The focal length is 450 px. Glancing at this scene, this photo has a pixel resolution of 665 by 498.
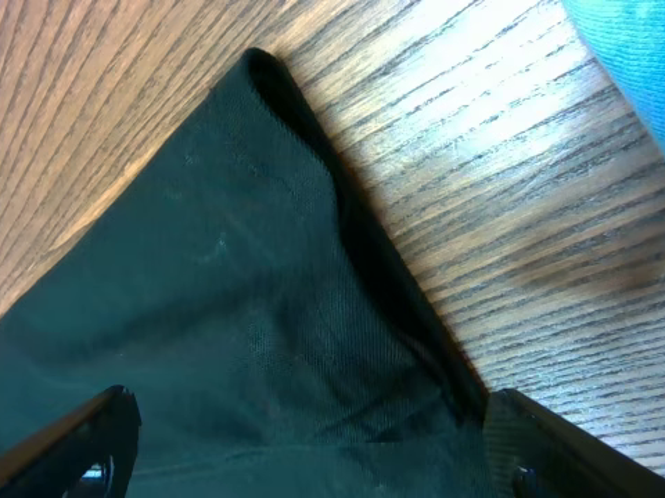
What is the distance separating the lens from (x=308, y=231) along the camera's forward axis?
12.6 centimetres

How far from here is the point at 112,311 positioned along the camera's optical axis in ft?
0.66

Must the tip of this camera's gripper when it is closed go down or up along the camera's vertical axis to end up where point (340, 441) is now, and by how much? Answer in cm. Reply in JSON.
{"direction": "down", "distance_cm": 2.3}

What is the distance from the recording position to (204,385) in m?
0.18

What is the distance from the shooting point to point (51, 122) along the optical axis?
0.19 metres

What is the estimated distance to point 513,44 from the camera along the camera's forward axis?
4.05 inches

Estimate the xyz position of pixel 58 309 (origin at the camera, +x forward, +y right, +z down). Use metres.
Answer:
(0.219, -0.138, 0.030)

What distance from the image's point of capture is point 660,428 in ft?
0.37

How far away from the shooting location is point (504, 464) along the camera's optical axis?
88 millimetres

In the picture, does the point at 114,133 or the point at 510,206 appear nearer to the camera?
the point at 510,206

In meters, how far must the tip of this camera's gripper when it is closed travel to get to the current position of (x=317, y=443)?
0.05

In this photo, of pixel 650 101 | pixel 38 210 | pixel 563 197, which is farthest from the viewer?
pixel 38 210

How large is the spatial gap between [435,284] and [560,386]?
0.04 meters

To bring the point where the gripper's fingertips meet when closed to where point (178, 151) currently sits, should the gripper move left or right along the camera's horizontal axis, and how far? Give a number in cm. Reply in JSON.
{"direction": "left", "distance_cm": 4.4}

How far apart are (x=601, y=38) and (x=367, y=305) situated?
7.3 cm

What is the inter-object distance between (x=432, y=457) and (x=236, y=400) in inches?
2.80

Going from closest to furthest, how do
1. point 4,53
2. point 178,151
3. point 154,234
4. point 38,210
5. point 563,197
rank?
point 563,197 < point 178,151 < point 154,234 < point 4,53 < point 38,210

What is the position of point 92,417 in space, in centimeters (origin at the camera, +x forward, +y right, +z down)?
(7.4, -4.1, 2.9)

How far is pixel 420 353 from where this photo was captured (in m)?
0.12

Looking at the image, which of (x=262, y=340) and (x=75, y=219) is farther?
(x=75, y=219)

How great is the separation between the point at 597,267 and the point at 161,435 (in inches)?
7.47

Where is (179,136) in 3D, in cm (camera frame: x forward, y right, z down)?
(13.8, -4.8, -3.5)

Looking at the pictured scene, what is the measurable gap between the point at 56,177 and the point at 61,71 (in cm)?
5.0

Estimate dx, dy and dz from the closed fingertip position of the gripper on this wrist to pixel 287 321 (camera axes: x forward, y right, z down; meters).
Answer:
(0.038, -0.009, -0.013)

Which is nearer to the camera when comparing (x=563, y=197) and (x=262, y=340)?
(x=563, y=197)

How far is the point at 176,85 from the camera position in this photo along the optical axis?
0.499ft

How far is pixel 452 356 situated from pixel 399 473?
5.2cm
